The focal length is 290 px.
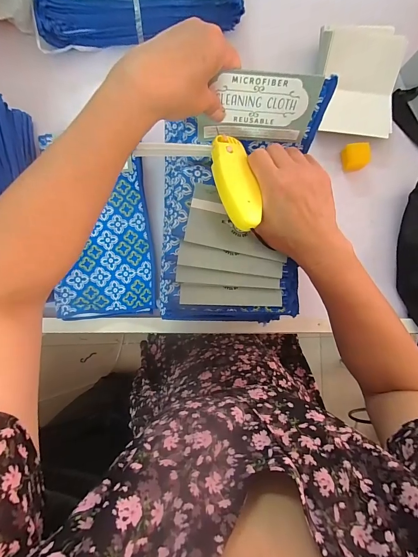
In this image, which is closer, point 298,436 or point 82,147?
point 82,147

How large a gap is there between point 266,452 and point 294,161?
0.889 feet

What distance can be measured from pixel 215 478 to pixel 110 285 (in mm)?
332

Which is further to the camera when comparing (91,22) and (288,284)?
(91,22)

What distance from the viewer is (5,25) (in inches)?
20.49

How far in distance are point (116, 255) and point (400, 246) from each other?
1.563 feet

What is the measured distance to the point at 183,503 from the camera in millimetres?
197

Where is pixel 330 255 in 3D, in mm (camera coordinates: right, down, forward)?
(123, -23, 294)

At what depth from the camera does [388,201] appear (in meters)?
0.505

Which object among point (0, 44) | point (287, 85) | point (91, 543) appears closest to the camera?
point (91, 543)

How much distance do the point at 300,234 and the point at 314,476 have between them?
20.8 centimetres

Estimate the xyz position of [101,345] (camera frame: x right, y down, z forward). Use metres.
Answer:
(-0.451, 0.280, 1.220)

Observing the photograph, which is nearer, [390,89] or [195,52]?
[195,52]

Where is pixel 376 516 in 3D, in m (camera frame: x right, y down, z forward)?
(0.114, 0.162, 0.198)

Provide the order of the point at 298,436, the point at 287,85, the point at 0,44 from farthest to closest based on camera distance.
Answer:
the point at 0,44 → the point at 287,85 → the point at 298,436

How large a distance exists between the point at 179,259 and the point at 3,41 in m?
0.573

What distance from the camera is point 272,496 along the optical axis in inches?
8.95

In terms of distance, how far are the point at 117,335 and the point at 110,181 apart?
3.482 ft

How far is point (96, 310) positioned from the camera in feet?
1.511

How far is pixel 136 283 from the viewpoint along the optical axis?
1.555 feet

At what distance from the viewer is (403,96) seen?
0.492 meters

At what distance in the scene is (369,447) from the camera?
9.79 inches

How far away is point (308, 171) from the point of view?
0.295 meters
